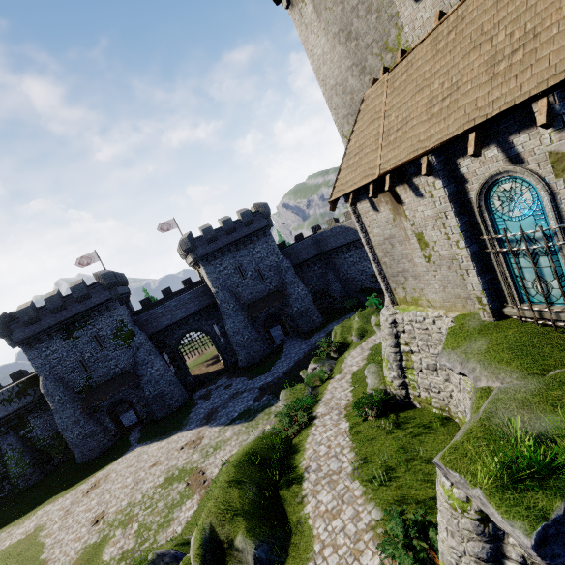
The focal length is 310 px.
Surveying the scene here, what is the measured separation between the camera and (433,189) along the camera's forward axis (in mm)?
9473

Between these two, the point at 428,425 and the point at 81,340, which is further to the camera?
the point at 81,340

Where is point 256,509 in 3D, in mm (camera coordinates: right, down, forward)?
(-1007, 8712, 11947)

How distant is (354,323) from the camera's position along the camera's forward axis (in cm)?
2844

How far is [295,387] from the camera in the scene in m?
21.6

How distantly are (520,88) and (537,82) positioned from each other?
0.32 meters

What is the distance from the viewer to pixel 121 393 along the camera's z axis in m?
33.7

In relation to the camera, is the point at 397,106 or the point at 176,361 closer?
the point at 397,106

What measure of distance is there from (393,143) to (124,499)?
2804 cm

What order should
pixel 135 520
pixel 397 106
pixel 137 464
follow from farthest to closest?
pixel 137 464, pixel 135 520, pixel 397 106

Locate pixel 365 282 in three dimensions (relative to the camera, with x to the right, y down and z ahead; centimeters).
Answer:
(1094, 6, 4164)

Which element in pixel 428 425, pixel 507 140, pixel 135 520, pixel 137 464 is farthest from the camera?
pixel 137 464

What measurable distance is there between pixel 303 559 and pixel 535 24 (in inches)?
611

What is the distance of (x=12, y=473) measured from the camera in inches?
1235

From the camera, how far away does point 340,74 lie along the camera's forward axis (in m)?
15.0

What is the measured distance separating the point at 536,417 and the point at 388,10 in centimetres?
1395

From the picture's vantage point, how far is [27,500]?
28850mm

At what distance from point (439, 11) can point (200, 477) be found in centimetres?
2630

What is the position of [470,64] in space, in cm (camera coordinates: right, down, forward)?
(473, -550, 791)

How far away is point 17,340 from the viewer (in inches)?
1180

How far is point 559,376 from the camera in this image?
23.0ft

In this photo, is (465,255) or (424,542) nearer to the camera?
(424,542)

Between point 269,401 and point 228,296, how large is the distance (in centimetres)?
1467
